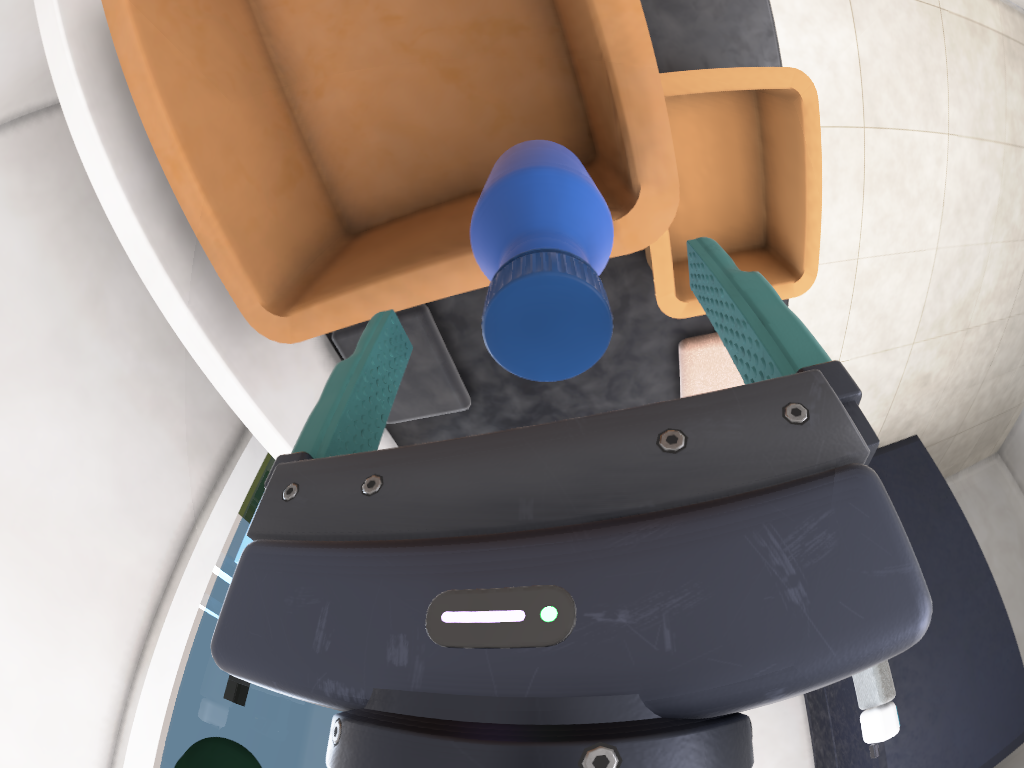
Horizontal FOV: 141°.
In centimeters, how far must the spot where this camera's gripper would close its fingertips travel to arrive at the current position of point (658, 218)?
20.1

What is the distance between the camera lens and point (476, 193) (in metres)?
0.489

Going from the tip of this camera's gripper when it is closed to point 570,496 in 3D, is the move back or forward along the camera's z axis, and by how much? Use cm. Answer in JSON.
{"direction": "back", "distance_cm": 9.2}

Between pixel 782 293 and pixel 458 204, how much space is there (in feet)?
1.390

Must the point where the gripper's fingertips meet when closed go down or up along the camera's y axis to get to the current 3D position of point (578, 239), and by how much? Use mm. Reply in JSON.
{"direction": "up", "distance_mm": 25}

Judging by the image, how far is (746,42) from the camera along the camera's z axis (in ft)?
1.119

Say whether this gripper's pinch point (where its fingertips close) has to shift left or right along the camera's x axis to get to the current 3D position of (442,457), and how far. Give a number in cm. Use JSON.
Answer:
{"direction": "left", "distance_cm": 2.2}

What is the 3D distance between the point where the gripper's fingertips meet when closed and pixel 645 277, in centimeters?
48.5

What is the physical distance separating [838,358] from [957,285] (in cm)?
96.8

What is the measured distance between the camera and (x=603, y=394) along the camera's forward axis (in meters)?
0.729

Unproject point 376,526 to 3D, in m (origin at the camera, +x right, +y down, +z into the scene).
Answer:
(-0.022, 0.023, 0.062)

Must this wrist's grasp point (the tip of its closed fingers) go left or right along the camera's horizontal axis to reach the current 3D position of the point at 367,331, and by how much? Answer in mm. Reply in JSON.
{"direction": "left", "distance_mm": 63}

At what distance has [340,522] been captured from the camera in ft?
0.212

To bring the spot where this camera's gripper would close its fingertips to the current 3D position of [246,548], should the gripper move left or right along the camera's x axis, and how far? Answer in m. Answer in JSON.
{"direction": "left", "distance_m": 0.061}

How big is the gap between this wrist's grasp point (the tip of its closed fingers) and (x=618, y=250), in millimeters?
195

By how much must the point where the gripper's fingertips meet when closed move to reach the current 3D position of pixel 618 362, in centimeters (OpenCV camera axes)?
(16.8, -0.3, 53.3)

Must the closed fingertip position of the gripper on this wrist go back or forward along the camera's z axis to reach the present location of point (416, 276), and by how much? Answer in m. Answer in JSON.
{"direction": "forward", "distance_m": 0.186}

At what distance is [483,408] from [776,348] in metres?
0.692

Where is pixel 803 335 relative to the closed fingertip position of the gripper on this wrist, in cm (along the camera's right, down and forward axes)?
(5.8, 2.1, -6.8)

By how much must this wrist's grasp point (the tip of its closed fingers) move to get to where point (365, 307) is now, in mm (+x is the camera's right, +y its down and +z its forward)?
(-142, -36, 207)
